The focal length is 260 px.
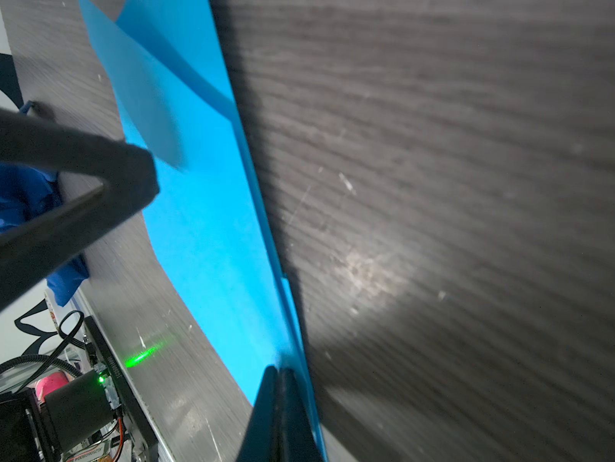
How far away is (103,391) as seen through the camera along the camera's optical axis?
0.914 feet

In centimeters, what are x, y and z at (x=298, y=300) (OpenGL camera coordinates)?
(-0.4, -2.1, -8.2)

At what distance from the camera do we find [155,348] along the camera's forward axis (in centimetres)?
18.8

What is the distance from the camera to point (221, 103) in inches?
2.85

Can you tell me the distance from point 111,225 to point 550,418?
11.2cm

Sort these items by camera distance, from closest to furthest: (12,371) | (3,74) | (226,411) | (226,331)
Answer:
(226,331), (226,411), (12,371), (3,74)

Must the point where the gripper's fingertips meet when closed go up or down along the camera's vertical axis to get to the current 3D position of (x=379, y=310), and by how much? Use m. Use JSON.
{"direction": "up", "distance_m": 0.033}

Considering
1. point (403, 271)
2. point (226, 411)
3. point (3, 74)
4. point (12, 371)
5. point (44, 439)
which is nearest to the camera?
point (403, 271)

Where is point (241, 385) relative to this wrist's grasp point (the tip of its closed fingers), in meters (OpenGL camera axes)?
(-0.021, -0.014, -0.021)

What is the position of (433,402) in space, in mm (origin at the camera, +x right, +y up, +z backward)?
(29, -38, -63)

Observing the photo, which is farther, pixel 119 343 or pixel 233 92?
pixel 119 343

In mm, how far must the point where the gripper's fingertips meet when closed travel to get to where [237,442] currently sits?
77

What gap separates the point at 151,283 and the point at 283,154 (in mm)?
141

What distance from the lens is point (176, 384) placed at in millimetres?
177

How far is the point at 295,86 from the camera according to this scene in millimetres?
64

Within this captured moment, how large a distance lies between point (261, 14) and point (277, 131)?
26 mm

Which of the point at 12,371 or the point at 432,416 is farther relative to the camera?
the point at 12,371

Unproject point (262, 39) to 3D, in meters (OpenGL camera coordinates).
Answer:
(-0.012, 0.046, -0.065)

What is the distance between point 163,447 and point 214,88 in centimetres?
32.3

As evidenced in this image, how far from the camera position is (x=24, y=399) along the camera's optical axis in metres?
0.235

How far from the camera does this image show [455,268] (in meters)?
0.054

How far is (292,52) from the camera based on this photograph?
62 mm

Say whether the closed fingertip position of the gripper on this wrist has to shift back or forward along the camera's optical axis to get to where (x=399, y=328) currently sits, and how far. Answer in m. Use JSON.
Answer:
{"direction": "back", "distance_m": 0.029}

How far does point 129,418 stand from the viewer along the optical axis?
0.269 m

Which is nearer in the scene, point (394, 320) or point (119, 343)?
point (394, 320)

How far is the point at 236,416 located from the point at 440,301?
0.124m
